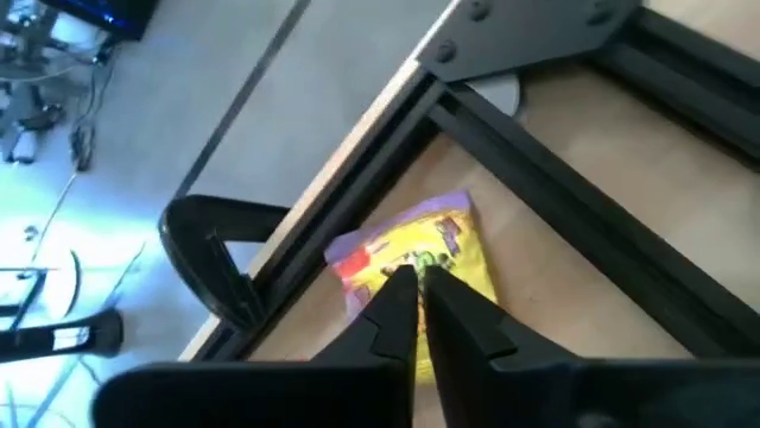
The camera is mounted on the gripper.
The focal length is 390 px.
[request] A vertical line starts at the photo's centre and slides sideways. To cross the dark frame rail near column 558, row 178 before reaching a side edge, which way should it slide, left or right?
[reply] right
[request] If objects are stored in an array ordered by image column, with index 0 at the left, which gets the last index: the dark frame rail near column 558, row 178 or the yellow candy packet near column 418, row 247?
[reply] the dark frame rail
